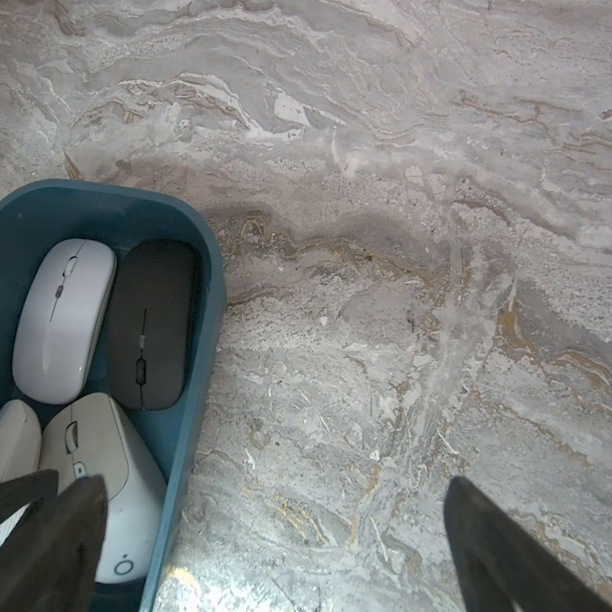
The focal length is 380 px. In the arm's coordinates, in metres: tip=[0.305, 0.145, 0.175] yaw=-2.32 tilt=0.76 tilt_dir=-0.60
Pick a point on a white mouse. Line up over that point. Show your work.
White mouse: pixel (70, 287)
Where the gripper would land: (313, 438)
Gap right in the picture ≈ -0.165 m
Gap up in the picture ≈ 0.091 m
Picture right, in the arm's axes = (cos(yaw), sin(yaw)) = (cos(-2.32), sin(-2.32)) = (-0.681, -0.732)
Picture up, in the arm's axes = (-sin(yaw), cos(yaw)) = (0.732, -0.681)
Move = gap right × picture right + gap up × picture up = -0.165 × (-0.681, -0.732) + 0.091 × (0.732, -0.681) = (0.179, 0.059) m
Target = tip + move = (0.305, 0.145) + (0.179, 0.059) = (0.484, 0.204) m
Length of the move = √(0.179² + 0.059²) = 0.188 m
Lined up to begin with (within 0.02 m)? 0.188 ≥ 0.02, so no
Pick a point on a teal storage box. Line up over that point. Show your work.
Teal storage box: pixel (55, 210)
Where the gripper would land: (313, 438)
Gap right in the picture ≈ -0.172 m
Gap up in the picture ≈ 0.136 m
Picture right, in the arm's axes = (cos(yaw), sin(yaw)) = (cos(-2.32), sin(-2.32)) = (-0.681, -0.732)
Picture up, in the arm's axes = (-sin(yaw), cos(yaw)) = (0.732, -0.681)
Move = gap right × picture right + gap up × picture up = -0.172 × (-0.681, -0.732) + 0.136 × (0.732, -0.681) = (0.217, 0.033) m
Target = tip + move = (0.305, 0.145) + (0.217, 0.033) = (0.522, 0.178) m
Length of the move = √(0.217² + 0.033²) = 0.219 m
Lined up to begin with (within 0.02 m)? 0.219 ≥ 0.02, so no
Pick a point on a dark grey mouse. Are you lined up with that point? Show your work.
Dark grey mouse: pixel (150, 308)
Where the gripper would land: (313, 438)
Gap right in the picture ≈ -0.105 m
Gap up in the picture ≈ 0.076 m
Picture right, in the arm's axes = (cos(yaw), sin(yaw)) = (cos(-2.32), sin(-2.32)) = (-0.681, -0.732)
Picture up, in the arm's axes = (-sin(yaw), cos(yaw)) = (0.732, -0.681)
Move = gap right × picture right + gap up × picture up = -0.105 × (-0.681, -0.732) + 0.076 × (0.732, -0.681) = (0.127, 0.025) m
Target = tip + move = (0.305, 0.145) + (0.127, 0.025) = (0.432, 0.170) m
Length of the move = √(0.127² + 0.025²) = 0.129 m
Lined up (within 0.02 m)? 0.129 ≥ 0.02, so no
